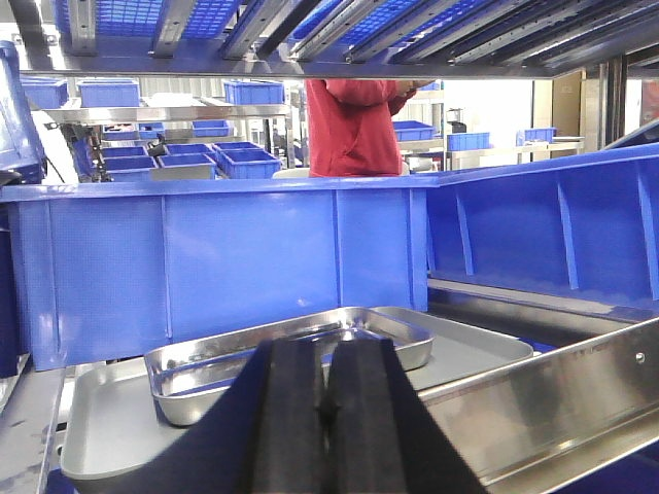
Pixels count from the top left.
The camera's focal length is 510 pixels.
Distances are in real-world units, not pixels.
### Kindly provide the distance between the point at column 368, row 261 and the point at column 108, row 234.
30.7 centimeters

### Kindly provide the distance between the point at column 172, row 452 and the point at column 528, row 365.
31.0 centimeters

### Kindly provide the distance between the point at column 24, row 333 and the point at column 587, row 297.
58.9 centimeters

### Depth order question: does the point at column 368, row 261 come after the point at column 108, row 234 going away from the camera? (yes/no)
Yes

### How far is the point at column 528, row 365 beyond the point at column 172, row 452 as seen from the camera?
25.9 centimeters

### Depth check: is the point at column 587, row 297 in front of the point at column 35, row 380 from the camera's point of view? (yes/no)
No

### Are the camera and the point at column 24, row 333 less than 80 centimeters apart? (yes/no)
Yes

